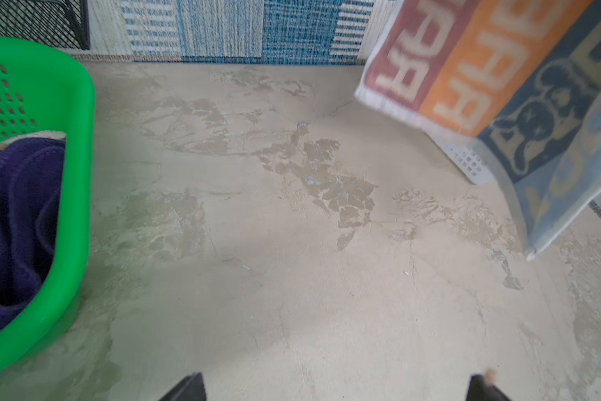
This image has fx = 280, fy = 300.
Question: Would rotating the camera to the right push the purple cloth seen at (10, 180) further from the centre of view?
Answer: yes

Question: Which side border of the image, left or right, has less space between it and the purple cloth seen at (10, 180)?
Answer: left

